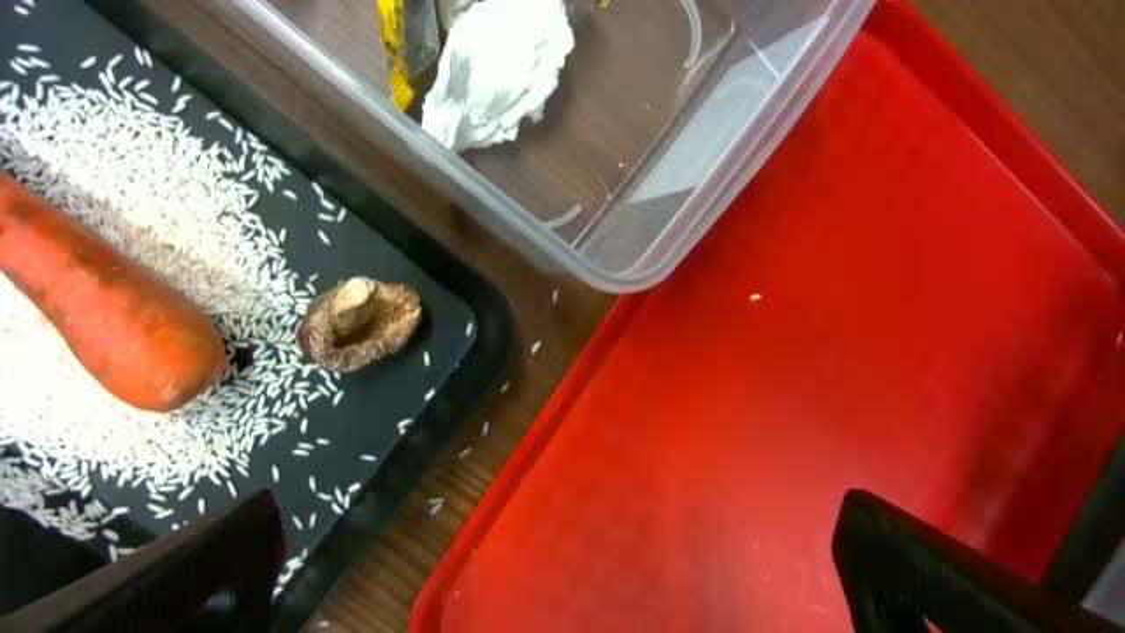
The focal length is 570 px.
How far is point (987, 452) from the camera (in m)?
0.327
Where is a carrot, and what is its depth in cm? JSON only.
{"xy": [143, 340], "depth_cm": 18.7}
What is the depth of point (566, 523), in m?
0.264
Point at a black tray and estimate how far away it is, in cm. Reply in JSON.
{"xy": [392, 252], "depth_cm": 24.3}
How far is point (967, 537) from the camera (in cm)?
32.5
